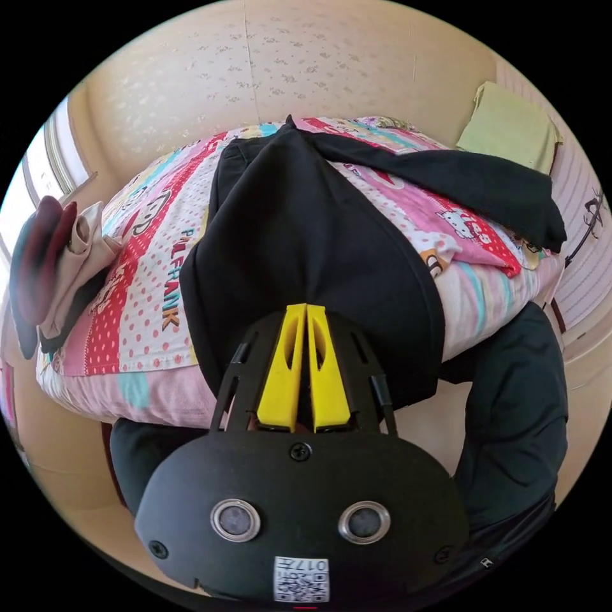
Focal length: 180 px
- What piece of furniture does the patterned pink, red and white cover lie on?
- Bed
- Estimate depth: the black pants located at (300, 243). In m, please.
- about 0.236 m
- Could you work out the distance between the black pants located at (300, 243) and the patterned bedspread located at (146, 280), in m?
- about 0.250 m
- How far back from the lens is the patterned bedspread located at (146, 280), in m?
- about 0.215 m
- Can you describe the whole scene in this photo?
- A black gripper with yellow fingers is held over a bed with a colourful, patterned pink, red and white cover. A black garment is spread across the bed, and more fabric items sit around the edges. The wall behind has a small repeating pattern, and bright light comes in from the left.
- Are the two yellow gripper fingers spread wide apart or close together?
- Close together
